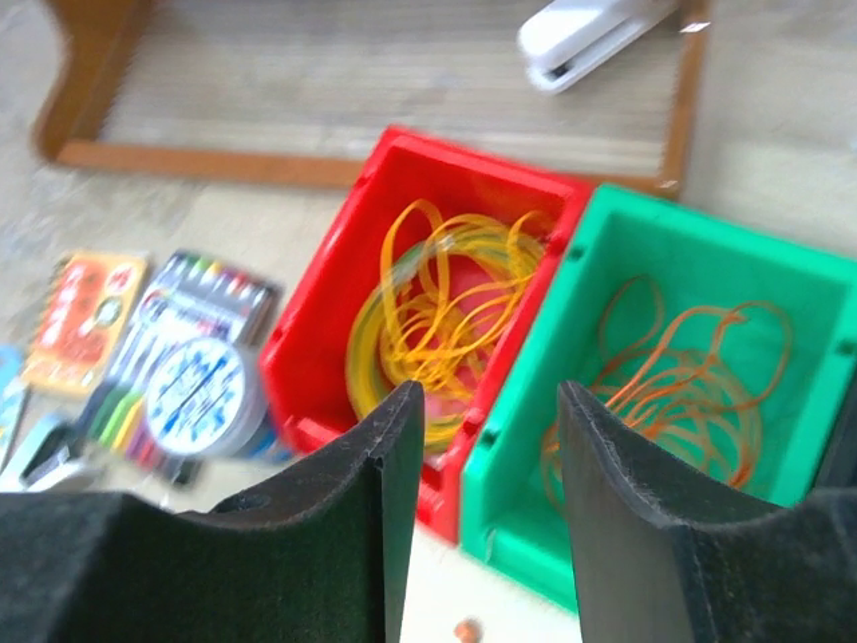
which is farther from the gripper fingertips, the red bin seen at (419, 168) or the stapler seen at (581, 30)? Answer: the stapler
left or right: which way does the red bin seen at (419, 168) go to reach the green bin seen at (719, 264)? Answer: right
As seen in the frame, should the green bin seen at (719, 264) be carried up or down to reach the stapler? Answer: up
